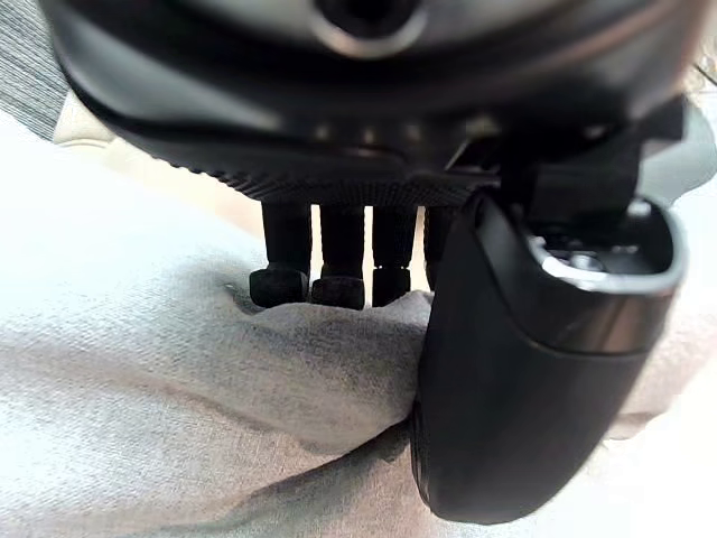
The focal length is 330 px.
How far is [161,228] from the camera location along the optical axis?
0.094m

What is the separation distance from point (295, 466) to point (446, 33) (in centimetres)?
8.8

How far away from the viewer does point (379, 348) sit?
0.075m

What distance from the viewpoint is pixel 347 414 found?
7.5cm

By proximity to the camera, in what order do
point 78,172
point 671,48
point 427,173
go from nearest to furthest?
1. point 671,48
2. point 427,173
3. point 78,172

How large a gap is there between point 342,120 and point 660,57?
4.2 cm

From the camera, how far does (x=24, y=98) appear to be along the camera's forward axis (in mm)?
485

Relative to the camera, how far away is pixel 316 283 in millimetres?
124

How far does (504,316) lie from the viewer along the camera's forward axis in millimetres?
53

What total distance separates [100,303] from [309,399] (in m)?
0.049

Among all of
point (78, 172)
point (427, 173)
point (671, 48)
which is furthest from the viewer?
point (78, 172)

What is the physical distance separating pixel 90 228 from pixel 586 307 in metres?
0.108

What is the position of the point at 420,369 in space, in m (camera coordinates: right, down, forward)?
(0.011, 0.018, 0.075)

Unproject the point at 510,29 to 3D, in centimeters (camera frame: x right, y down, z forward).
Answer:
(1.6, -3.0, 3.9)

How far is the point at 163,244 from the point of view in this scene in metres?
0.090

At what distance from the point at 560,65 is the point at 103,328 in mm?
91

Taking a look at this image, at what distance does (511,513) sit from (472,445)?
1.03 inches

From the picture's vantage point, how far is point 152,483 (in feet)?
0.232

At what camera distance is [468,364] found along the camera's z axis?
61 mm

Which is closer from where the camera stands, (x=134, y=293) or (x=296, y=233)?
(x=134, y=293)

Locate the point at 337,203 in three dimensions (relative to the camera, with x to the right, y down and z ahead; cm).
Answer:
(-0.9, -2.2, 8.7)

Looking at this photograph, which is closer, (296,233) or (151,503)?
(151,503)
